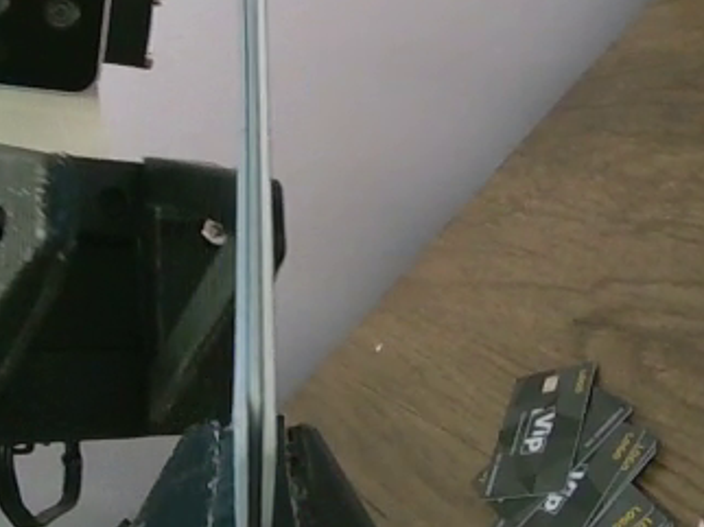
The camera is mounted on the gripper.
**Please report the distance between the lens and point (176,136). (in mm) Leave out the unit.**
689

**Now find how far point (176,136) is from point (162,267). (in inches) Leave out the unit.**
20.4

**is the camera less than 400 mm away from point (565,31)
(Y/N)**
N.

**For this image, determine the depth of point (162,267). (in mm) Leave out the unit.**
191

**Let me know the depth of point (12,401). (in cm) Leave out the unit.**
17.7

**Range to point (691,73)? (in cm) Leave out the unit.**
65.2

